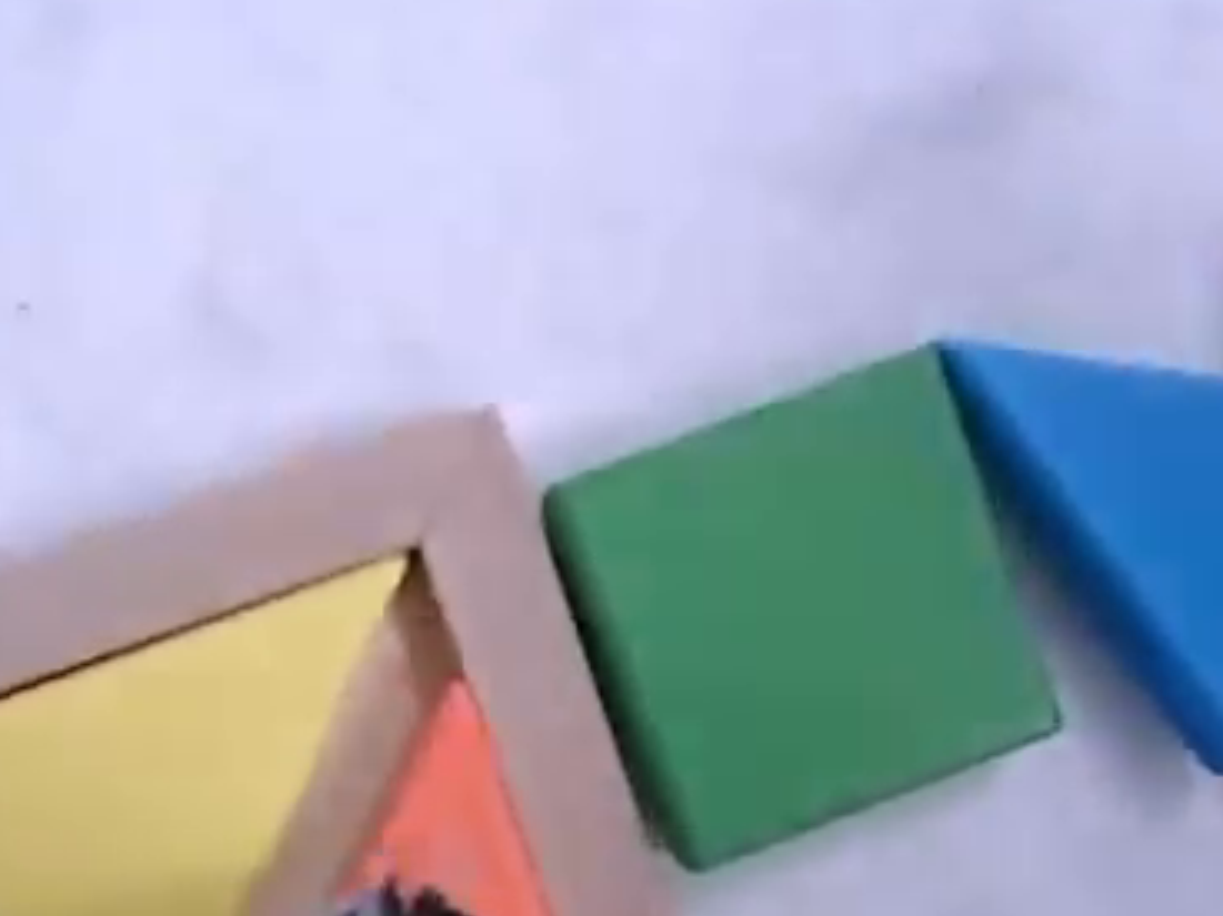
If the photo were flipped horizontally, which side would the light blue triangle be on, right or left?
Left
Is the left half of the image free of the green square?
Yes
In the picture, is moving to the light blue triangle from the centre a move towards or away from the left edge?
Away from
